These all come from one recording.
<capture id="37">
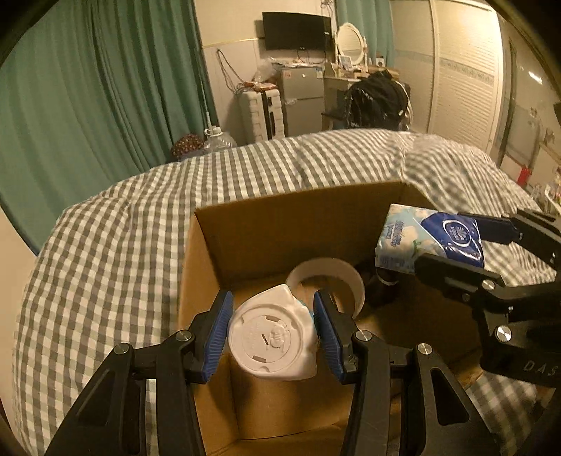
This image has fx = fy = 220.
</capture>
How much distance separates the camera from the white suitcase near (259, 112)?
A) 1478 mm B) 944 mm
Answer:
A)
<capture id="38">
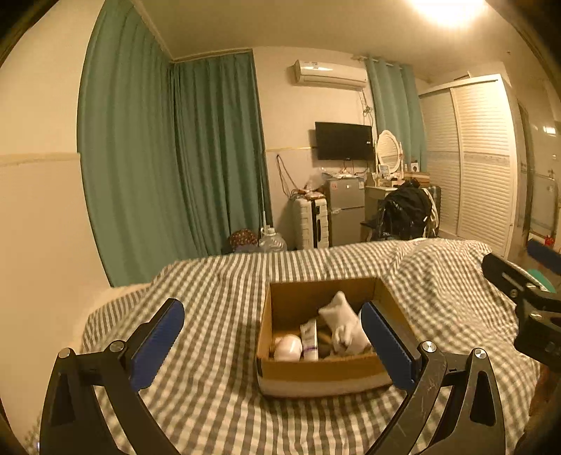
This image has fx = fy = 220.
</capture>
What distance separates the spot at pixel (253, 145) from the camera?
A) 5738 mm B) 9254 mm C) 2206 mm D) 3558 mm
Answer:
C)
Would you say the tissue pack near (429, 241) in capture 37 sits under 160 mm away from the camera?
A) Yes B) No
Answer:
A)
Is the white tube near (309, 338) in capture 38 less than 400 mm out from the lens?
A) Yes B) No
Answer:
A)
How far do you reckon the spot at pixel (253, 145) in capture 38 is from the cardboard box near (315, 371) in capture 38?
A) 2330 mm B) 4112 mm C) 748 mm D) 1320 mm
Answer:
A)
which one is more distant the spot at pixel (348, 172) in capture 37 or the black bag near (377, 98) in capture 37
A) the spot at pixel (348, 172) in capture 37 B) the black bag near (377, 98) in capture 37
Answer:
B)
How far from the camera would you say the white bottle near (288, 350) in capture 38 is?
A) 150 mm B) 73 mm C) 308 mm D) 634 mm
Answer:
C)
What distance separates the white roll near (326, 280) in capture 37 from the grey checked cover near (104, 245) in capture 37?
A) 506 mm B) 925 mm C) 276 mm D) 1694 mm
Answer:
C)
